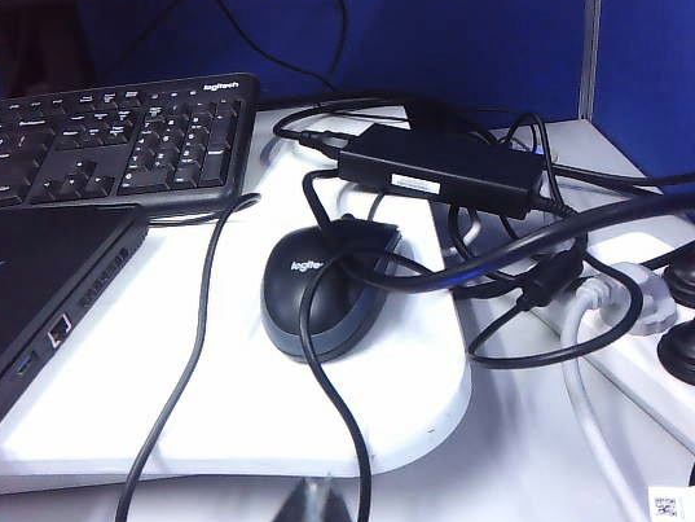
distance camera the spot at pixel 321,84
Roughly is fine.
Looks like 62 centimeters.
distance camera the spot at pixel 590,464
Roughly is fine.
Looks like 25 centimeters.
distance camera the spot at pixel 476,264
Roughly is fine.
Looks like 19 centimeters.
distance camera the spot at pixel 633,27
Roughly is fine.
Looks like 49 centimeters.
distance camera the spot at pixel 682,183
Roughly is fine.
Looks like 41 centimeters.
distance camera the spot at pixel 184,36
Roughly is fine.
Looks like 59 centimeters.
